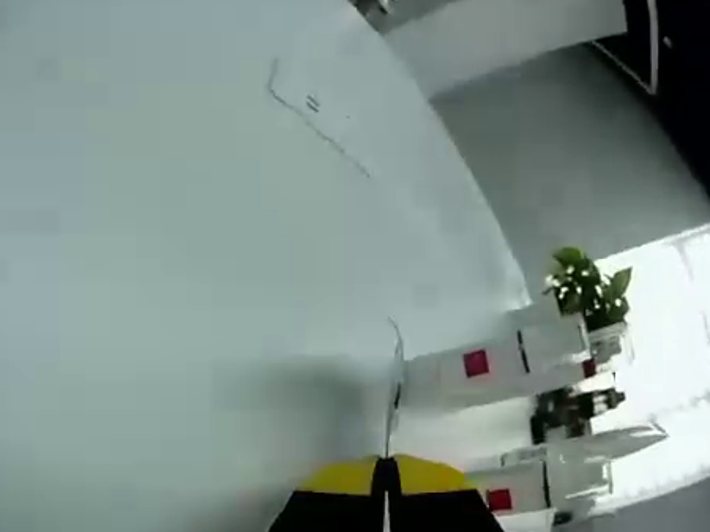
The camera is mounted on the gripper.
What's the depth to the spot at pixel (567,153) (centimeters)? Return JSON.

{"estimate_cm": 228.7}

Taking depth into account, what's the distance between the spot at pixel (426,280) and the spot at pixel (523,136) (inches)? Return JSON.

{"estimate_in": 115.8}

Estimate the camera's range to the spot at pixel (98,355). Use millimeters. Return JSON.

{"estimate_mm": 70}

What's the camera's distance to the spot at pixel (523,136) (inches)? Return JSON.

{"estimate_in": 101.6}

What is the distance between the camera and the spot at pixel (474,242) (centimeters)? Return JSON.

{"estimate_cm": 58.3}

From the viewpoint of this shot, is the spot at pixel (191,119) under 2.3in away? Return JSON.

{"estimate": false}

